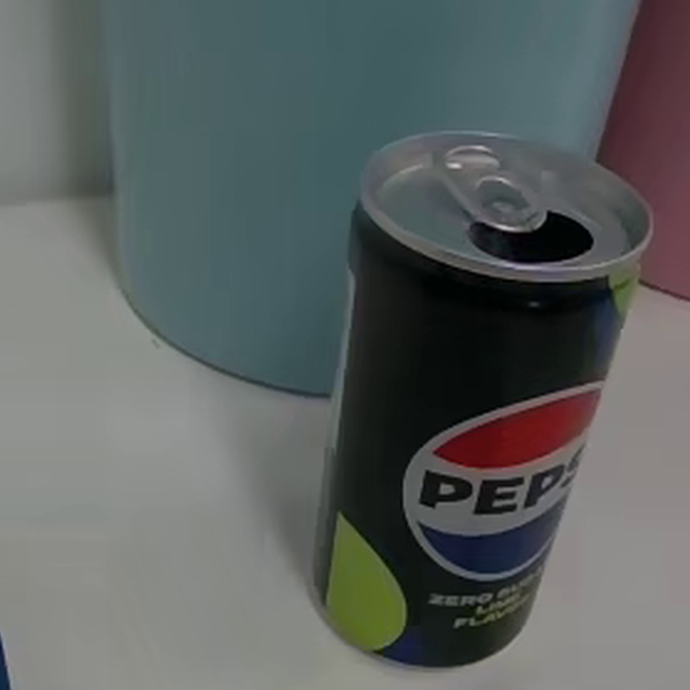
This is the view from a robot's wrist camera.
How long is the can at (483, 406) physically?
11 cm

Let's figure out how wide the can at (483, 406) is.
5 cm

